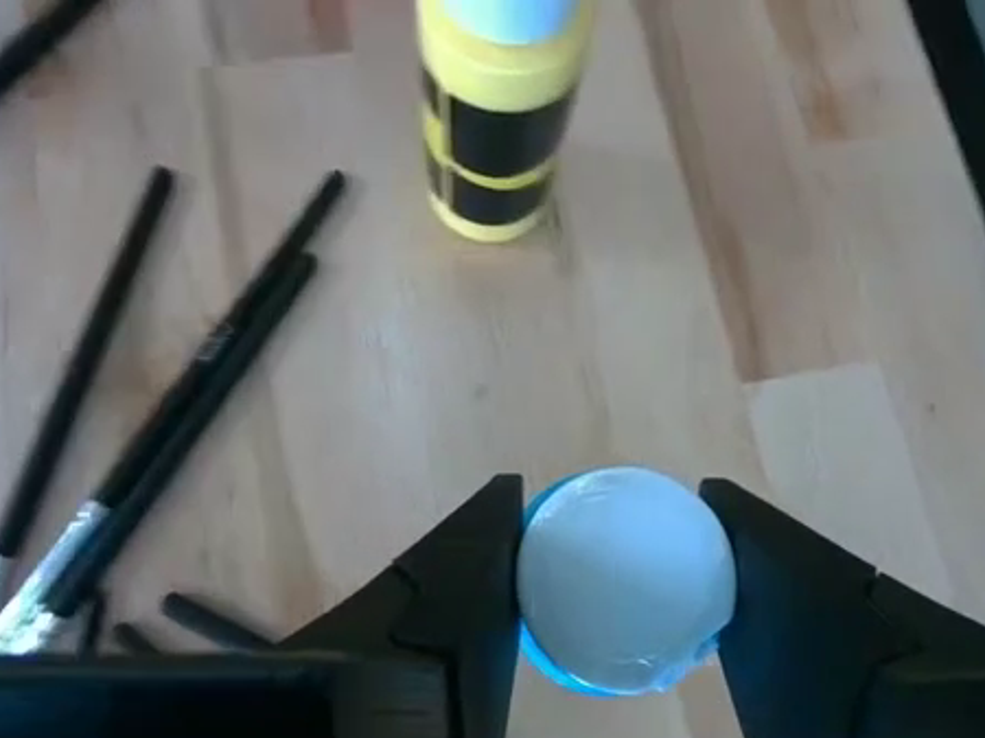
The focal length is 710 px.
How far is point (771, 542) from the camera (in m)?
0.08
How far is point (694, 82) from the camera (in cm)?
21.8
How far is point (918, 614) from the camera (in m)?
0.07
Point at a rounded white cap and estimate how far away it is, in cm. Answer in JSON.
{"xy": [624, 561], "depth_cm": 8.5}
